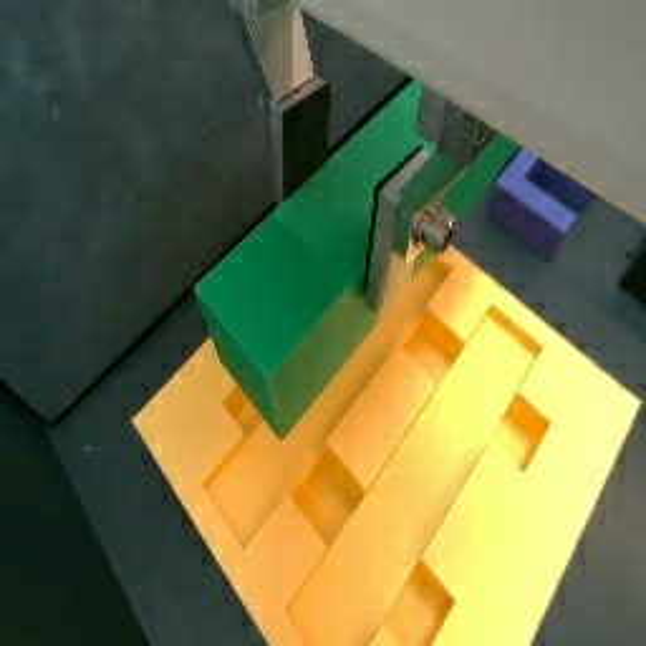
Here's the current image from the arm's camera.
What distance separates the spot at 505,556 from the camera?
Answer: Approx. 8.4 in.
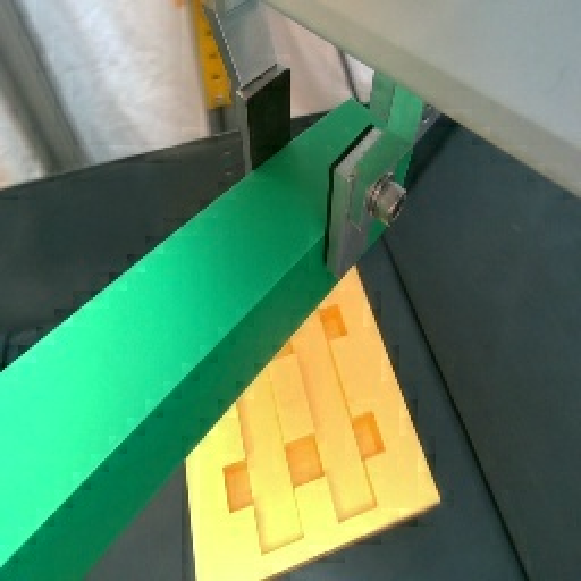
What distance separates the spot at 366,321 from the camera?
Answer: Approx. 16.2 in.
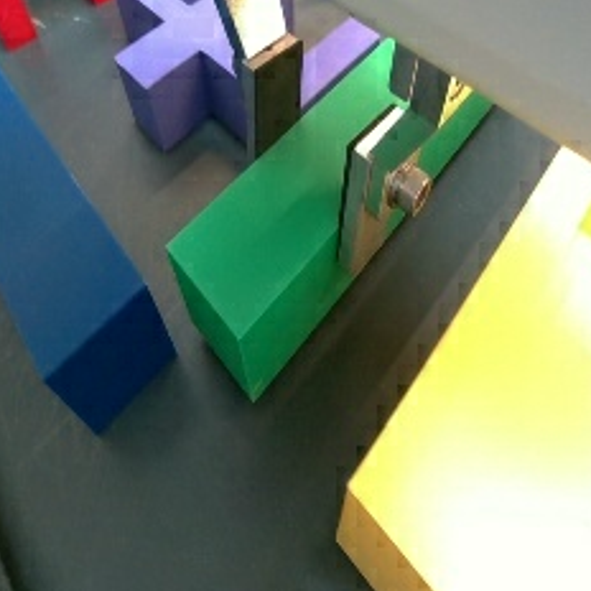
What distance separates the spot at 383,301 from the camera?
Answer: Approx. 6.6 in.
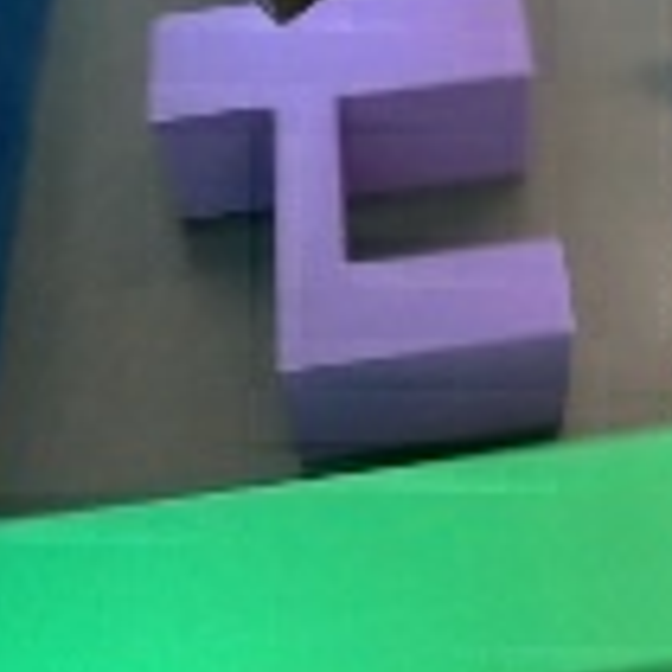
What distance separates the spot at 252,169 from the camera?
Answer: Approx. 10.9 in.
